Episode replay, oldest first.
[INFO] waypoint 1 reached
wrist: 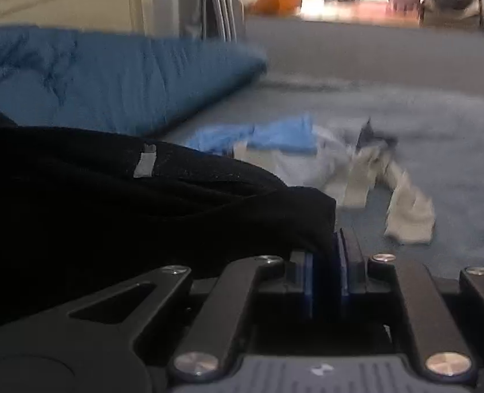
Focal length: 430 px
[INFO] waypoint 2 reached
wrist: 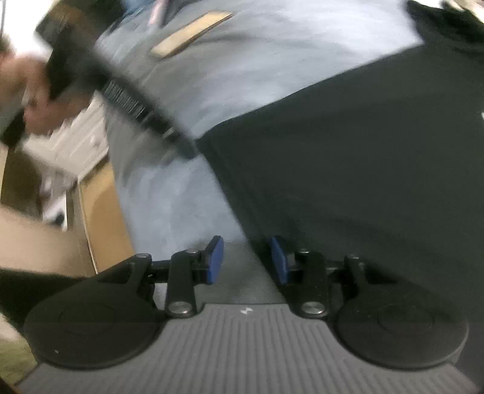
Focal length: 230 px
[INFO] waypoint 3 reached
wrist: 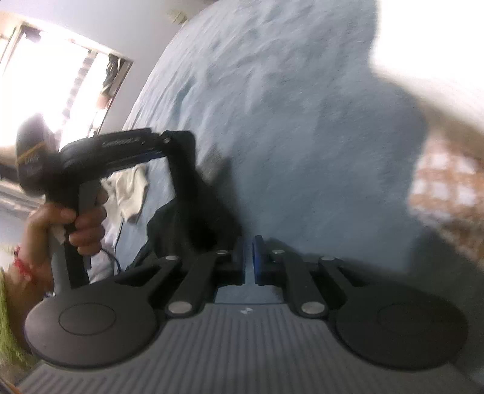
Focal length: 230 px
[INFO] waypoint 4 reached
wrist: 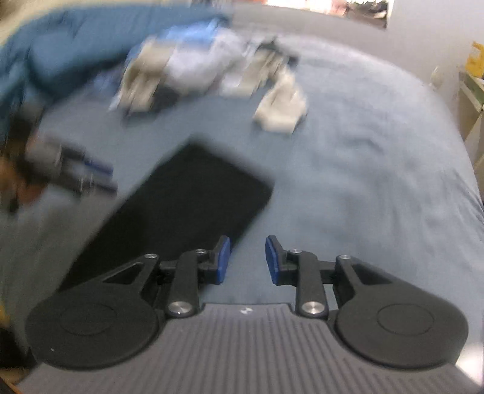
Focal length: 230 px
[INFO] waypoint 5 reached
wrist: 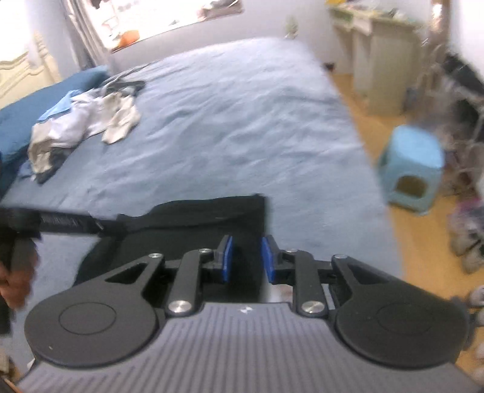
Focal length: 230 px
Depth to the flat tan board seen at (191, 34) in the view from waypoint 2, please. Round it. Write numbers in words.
Twenty-eight centimetres.
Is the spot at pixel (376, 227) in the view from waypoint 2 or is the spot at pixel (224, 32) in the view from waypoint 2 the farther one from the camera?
The spot at pixel (224, 32) in the view from waypoint 2.
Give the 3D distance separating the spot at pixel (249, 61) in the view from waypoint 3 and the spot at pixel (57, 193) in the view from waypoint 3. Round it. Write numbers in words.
Twenty-four centimetres.
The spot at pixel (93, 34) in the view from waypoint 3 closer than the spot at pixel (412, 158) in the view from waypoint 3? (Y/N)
N.
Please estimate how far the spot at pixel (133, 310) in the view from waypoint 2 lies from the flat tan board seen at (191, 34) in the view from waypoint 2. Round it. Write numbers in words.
Thirty-eight centimetres.
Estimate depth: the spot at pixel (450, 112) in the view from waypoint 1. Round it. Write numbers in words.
One hundred fifty-two centimetres.
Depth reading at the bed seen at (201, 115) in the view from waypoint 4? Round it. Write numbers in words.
Fifty-five centimetres.
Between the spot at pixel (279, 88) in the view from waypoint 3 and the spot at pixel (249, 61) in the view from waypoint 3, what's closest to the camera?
The spot at pixel (279, 88) in the view from waypoint 3.
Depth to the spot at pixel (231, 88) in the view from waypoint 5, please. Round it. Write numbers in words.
Seventy-one centimetres.
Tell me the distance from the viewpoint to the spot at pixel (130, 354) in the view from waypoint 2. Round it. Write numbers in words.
Four centimetres.
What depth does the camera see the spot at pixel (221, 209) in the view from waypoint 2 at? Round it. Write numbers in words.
Sixteen centimetres.
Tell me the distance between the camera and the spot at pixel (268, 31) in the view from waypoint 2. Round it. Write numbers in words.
Twenty-three centimetres.
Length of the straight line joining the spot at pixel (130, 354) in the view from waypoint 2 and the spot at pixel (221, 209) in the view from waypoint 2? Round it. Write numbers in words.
Thirteen centimetres.
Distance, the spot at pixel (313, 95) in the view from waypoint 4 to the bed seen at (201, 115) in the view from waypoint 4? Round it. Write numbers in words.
Thirty-four centimetres.
